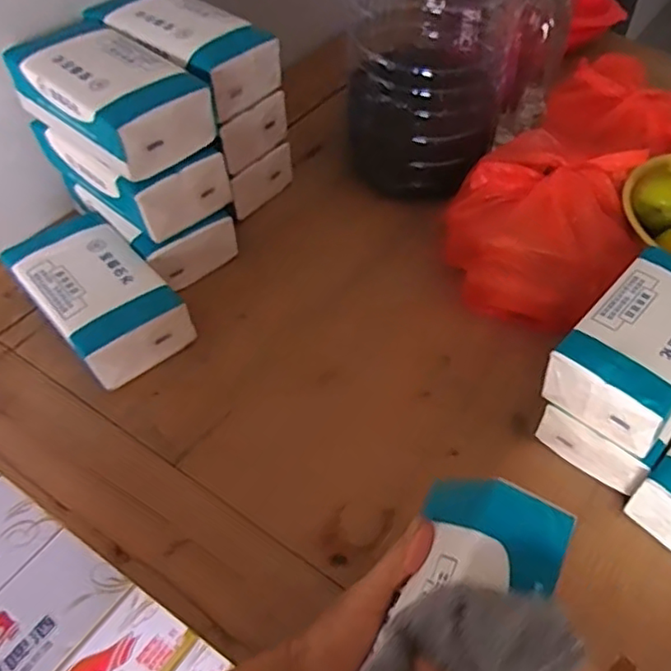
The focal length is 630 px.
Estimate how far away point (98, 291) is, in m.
0.525
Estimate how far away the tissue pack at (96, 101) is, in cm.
54.0
